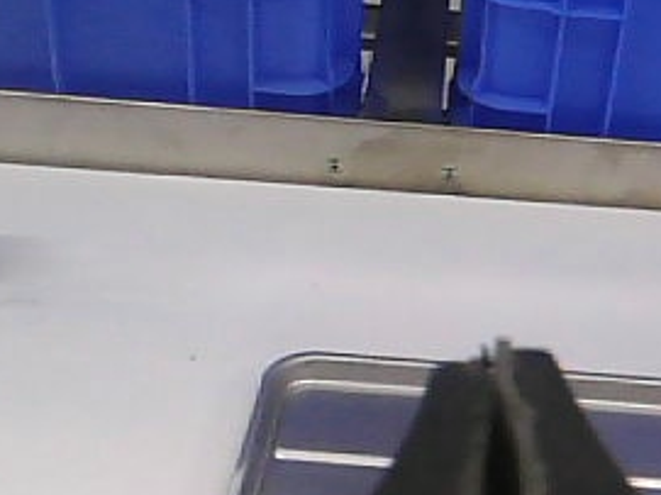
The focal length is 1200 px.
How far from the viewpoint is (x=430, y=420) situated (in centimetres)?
10.1

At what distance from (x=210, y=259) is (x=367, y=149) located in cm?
10.4

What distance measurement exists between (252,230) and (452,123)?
11.8cm

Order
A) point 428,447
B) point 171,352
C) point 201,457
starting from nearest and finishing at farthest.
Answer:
point 428,447
point 201,457
point 171,352

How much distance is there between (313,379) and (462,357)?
0.202 ft

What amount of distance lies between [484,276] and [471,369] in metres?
0.420

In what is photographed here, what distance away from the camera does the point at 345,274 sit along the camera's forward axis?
0.529 metres

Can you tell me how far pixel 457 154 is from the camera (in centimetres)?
59.0

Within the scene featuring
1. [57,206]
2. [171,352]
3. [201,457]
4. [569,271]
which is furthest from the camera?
[57,206]

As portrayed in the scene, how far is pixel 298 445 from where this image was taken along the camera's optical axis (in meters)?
0.426

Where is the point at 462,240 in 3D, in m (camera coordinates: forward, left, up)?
(0.557, -0.061, 0.003)

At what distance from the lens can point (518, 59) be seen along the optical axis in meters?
0.568

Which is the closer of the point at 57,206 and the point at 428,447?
the point at 428,447

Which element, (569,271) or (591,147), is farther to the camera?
(591,147)

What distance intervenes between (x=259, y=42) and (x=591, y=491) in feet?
1.655

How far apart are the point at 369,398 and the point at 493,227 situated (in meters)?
0.148

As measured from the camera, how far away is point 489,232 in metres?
0.562

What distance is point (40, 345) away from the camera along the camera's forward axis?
47.9 cm

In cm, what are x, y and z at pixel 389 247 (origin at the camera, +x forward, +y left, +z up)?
(54.8, -2.6, 0.0)

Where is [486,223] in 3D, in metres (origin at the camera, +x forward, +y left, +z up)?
(0.571, -0.074, 0.011)

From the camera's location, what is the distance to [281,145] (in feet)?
1.956

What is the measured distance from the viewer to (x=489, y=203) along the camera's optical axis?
1.931 ft

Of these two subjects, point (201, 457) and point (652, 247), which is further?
point (652, 247)
